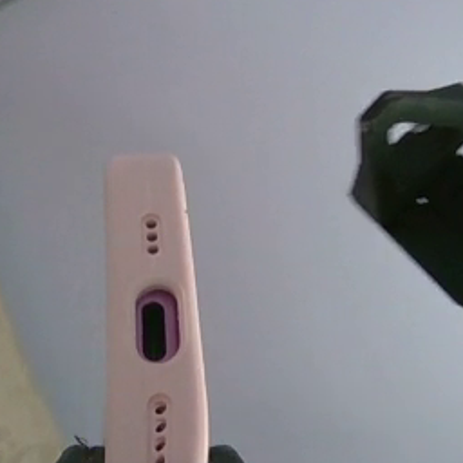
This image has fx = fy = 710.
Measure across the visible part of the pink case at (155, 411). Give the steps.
Real span: about 1.2 cm
Opposite edges: (105, 411), (207, 411)
Span in pixels = 207 - 105 = 102 px
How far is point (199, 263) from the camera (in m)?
0.806
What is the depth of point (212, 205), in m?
0.803
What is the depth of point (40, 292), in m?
0.840
